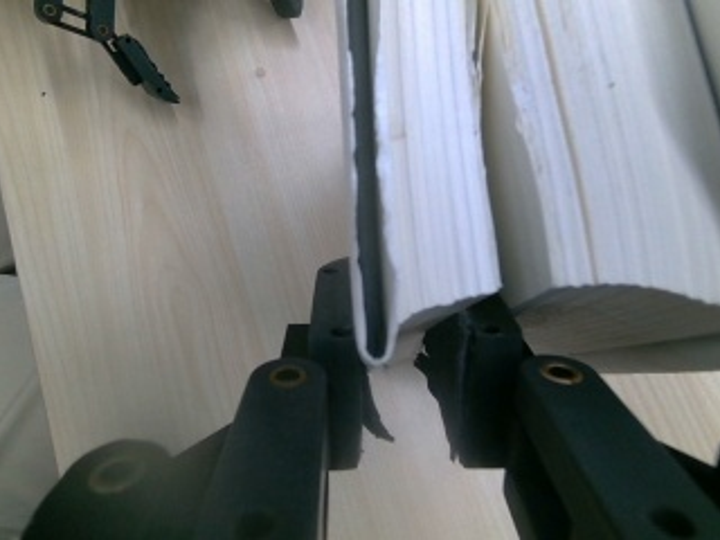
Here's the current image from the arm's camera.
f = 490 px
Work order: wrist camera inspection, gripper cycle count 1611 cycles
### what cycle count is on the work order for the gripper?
The work order lists 1611 cycles.

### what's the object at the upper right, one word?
Book

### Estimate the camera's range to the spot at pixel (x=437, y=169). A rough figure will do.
Roughly 8 cm.

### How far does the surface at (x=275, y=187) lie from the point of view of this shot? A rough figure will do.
Roughly 27 cm.

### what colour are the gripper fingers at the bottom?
The gripper fingers are black.

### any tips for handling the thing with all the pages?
Grip it gently by the cover and support the pages so they don't bend or tear.

